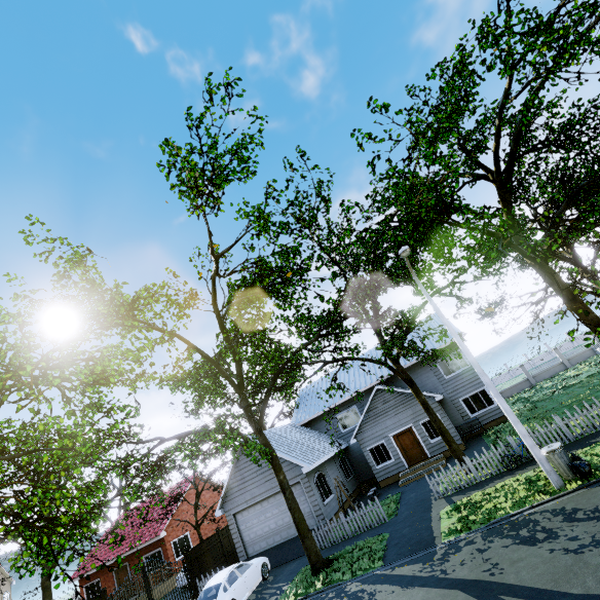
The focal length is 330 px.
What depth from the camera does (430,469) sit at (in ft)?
62.6

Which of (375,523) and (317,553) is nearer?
(317,553)

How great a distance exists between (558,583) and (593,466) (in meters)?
5.71

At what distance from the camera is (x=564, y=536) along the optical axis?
25.4 ft

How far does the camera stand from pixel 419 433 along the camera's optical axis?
21.3 meters

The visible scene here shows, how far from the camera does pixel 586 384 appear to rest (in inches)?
813

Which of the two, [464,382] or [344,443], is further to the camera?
[344,443]

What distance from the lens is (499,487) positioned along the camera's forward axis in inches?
482

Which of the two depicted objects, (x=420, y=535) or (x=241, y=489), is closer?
(x=420, y=535)

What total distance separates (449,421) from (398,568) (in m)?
12.2

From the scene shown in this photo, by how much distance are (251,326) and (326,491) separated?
12.2 m

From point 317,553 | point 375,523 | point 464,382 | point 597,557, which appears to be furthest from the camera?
point 464,382

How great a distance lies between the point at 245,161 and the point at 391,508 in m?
17.1

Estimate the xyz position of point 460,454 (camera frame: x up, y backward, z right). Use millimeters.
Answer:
(-7625, -15917, 7926)

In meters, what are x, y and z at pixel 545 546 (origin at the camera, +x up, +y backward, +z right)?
(-5.96, -7.76, 5.93)

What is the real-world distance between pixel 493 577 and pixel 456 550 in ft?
7.52

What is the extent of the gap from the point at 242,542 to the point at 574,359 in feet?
107

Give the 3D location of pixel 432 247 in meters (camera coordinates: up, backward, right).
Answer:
(2.21, -13.86, 5.59)

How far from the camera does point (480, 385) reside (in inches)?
909

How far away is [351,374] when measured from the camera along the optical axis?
95.3 feet

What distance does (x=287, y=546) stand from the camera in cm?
1750

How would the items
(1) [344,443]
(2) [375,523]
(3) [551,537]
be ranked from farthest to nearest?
(1) [344,443] > (2) [375,523] > (3) [551,537]

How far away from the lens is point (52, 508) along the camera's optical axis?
10.6 metres
